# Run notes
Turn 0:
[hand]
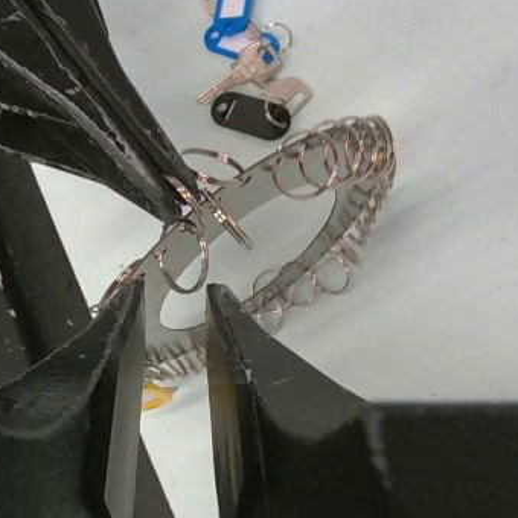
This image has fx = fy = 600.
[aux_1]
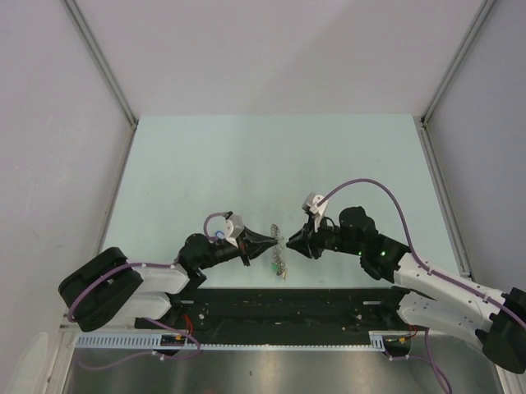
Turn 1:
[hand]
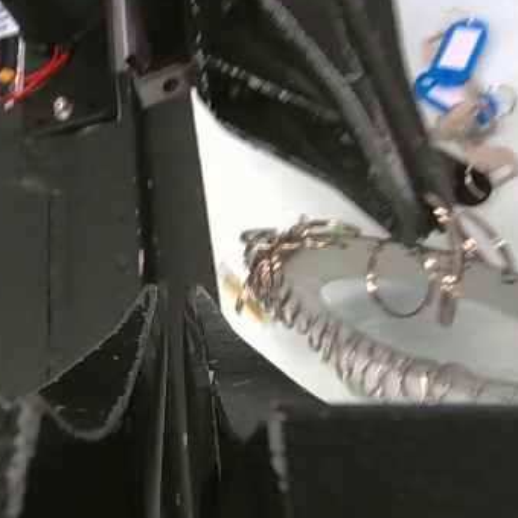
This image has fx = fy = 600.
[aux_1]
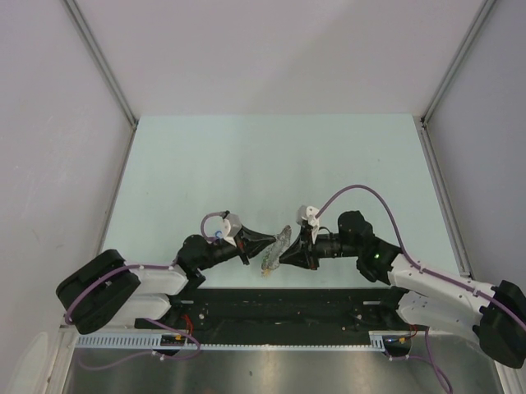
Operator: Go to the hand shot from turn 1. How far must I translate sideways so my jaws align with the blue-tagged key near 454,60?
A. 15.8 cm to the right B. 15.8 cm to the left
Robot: A.
